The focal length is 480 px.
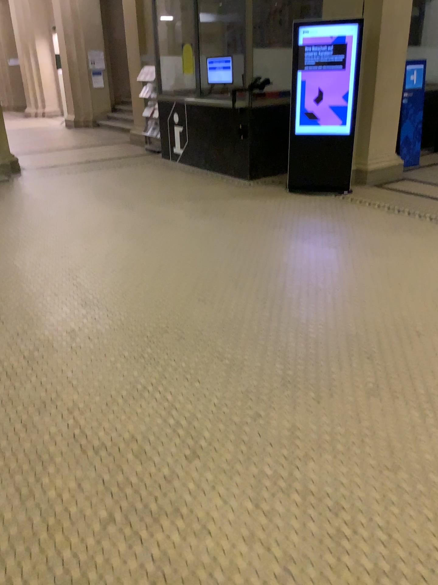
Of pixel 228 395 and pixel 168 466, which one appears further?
pixel 228 395

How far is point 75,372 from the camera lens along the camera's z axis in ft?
8.18

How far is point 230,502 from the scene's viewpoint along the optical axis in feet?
5.66

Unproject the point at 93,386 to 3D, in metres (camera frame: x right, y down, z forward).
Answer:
(-0.61, 0.49, 2.38)

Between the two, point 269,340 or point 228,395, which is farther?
point 269,340

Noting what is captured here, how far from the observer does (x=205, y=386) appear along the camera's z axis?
2.36 m

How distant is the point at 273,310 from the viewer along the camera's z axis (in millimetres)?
3057

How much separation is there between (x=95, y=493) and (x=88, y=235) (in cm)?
311

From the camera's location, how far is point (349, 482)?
180cm

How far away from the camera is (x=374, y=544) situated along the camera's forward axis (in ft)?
5.13

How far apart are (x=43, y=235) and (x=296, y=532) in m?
3.76

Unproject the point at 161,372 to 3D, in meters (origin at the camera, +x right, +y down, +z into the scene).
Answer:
(-0.29, 0.44, 2.48)

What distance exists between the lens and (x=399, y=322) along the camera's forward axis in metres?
2.88

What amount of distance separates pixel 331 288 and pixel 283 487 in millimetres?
1793

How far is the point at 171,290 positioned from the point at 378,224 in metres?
2.33

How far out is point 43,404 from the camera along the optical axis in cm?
227

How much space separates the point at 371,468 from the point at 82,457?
1.14 metres

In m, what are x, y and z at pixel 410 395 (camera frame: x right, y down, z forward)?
(0.90, 0.51, 2.26)

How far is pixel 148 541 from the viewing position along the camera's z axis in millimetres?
1592

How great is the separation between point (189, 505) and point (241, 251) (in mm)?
2584

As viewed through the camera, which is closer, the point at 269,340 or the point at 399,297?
the point at 269,340

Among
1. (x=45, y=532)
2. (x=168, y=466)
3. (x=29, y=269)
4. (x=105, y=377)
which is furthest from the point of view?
(x=29, y=269)

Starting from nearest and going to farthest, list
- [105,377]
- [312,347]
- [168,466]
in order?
[168,466]
[105,377]
[312,347]
